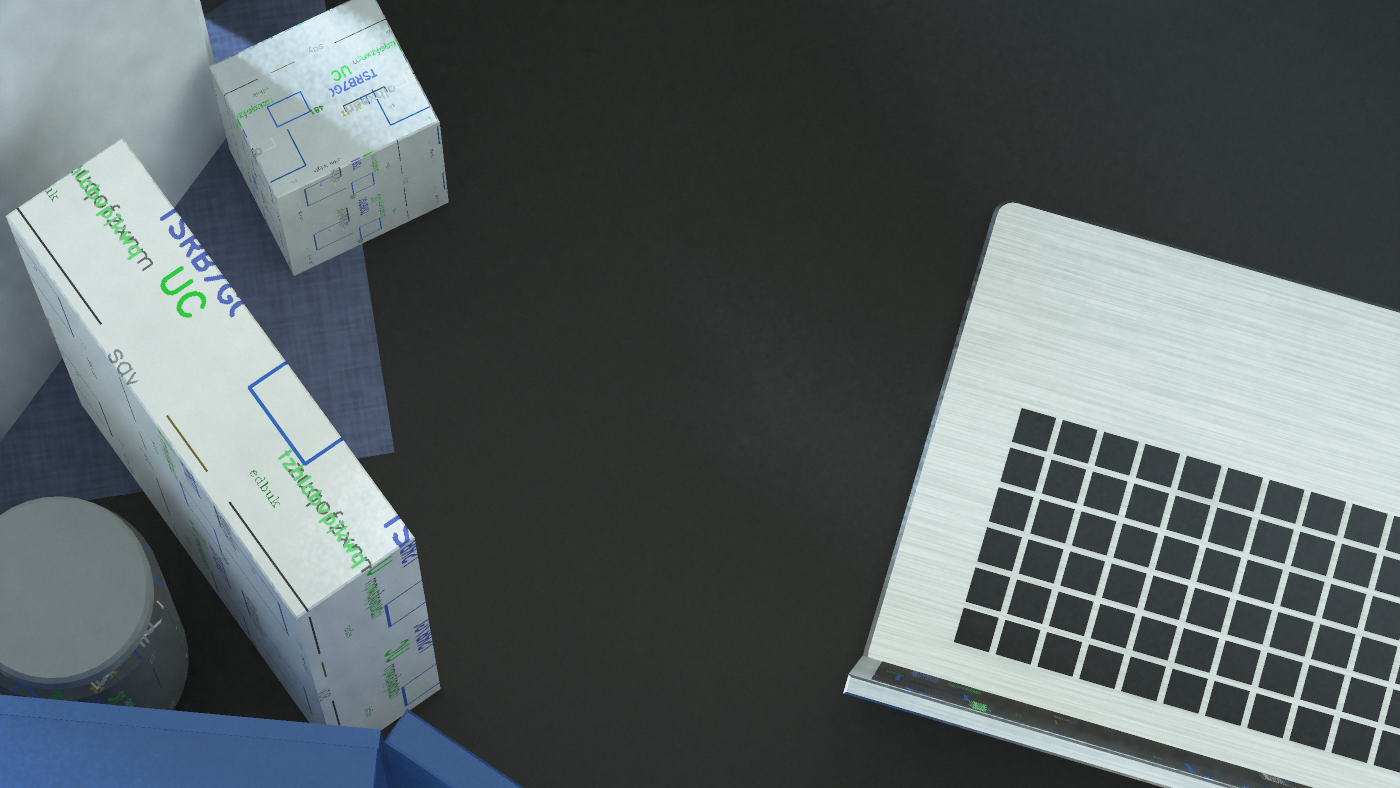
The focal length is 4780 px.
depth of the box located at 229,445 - 1.84 metres
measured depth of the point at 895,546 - 2.11 metres
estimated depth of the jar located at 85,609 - 1.96 metres
